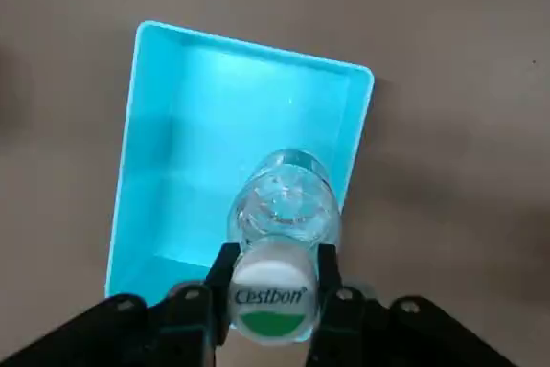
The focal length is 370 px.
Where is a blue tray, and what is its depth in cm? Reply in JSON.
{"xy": [216, 103], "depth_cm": 48.0}
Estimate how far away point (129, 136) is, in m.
0.39
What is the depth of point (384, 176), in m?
0.49
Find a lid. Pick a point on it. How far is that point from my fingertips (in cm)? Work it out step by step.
Where the fingertips would meet: pixel (279, 263), depth ~ 15.6 cm
Lid: pixel (273, 286), depth ~ 12.2 cm
Forward = object depth - fingertip depth = 12.2 - 15.6 = -3.4 cm
Right of the fingertips ~ 0.0 cm
Down from the fingertips ~ -0.3 cm
Straight-line distance = sqrt(forward**2 + right**2 + down**2) = sqrt((-3.4)**2 + 0.0**2 + (-0.3)**2) = 3.4 cm
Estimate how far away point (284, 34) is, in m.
0.46
